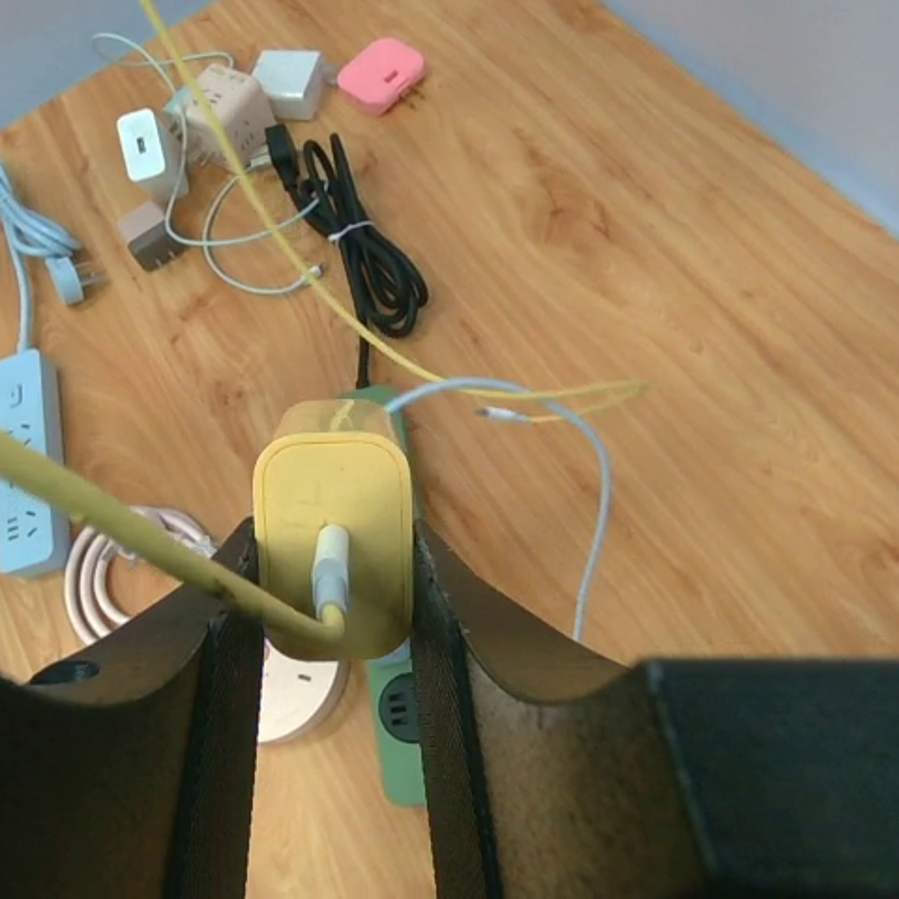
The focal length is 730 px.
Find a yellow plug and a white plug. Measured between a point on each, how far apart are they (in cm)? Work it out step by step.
Yellow plug: pixel (336, 463), depth ≈ 12.4 cm
White plug: pixel (148, 145), depth ≈ 56.7 cm
Difference across the image ≈ 28.4 cm
Depth difference = 56.7 - 12.4 = 44.3 cm
Total distance = √(difference across the image² + depth difference²) = √(28.4² + 44.3²) = 52.6 cm
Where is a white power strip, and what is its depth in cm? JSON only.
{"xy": [30, 529], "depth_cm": 49.4}
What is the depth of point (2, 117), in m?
0.753
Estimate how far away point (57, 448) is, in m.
0.532
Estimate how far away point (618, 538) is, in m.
0.433
